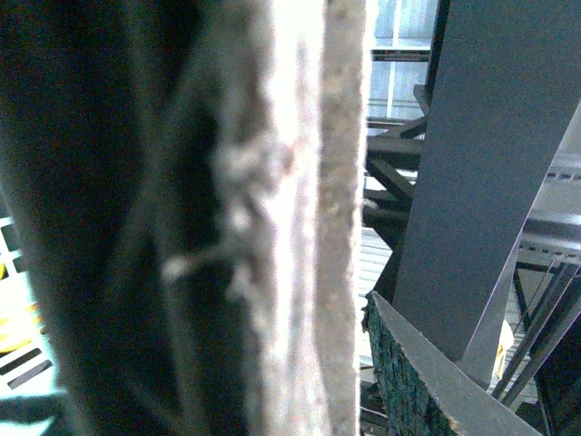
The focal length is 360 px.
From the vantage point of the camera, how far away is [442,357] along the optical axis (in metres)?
0.073

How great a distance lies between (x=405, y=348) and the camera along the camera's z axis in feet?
0.251

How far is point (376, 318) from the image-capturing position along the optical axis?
0.303ft

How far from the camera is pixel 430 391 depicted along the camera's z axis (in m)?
0.065

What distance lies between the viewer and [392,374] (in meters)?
0.083

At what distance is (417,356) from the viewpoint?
7.4 centimetres

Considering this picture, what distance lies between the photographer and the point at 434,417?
0.064 meters
